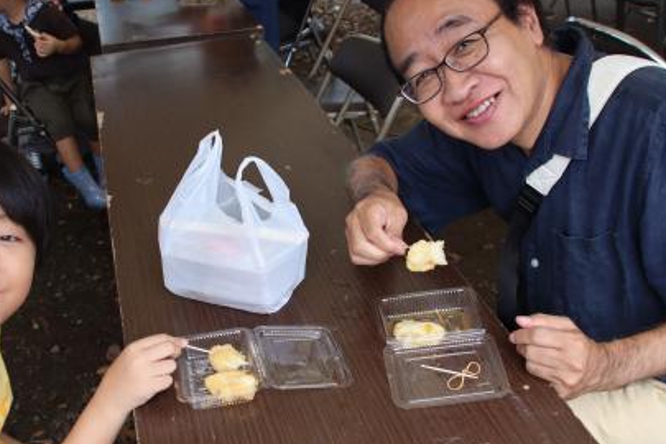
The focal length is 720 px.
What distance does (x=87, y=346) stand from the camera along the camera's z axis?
2964 mm

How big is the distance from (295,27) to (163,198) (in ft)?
10.2

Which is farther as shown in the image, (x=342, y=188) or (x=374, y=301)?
(x=342, y=188)

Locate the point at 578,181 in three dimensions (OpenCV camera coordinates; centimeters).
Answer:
(47, -8, 143)

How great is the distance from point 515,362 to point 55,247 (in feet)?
9.96

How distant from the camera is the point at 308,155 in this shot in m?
2.02

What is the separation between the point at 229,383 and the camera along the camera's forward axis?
3.71 feet

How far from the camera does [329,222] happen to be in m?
1.68

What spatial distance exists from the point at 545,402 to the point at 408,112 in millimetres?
4030

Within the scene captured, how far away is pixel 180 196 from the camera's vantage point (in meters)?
1.32

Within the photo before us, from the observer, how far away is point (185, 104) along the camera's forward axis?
2425 millimetres

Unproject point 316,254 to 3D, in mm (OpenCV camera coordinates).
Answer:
(-36, 69, 1547)

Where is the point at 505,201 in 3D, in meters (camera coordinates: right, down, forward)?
(0.40, -0.05, 1.72)

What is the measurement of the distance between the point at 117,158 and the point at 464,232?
6.79 ft

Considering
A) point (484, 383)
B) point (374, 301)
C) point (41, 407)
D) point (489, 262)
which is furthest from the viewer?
point (489, 262)

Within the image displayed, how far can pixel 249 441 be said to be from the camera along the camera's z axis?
3.44 feet

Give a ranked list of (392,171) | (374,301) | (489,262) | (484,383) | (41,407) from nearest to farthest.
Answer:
(484,383)
(374,301)
(392,171)
(41,407)
(489,262)

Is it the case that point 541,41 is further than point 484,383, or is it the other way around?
point 541,41

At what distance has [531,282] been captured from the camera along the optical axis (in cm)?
160

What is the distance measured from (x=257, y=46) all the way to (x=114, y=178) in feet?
4.22

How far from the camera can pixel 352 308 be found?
136 cm

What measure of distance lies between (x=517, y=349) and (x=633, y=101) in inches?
20.4
